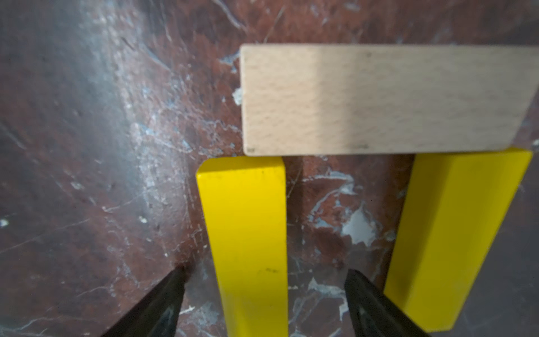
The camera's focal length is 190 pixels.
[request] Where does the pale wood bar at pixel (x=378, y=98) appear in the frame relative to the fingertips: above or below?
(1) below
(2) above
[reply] (2) above
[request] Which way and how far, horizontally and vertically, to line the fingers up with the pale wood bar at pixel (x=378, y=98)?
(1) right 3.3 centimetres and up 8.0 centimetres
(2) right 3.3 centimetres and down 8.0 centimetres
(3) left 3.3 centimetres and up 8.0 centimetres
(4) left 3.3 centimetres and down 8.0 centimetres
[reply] (1) right 3.3 centimetres and up 8.0 centimetres
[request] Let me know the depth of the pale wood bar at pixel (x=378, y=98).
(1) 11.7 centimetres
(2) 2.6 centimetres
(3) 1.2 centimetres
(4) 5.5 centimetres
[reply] (4) 5.5 centimetres
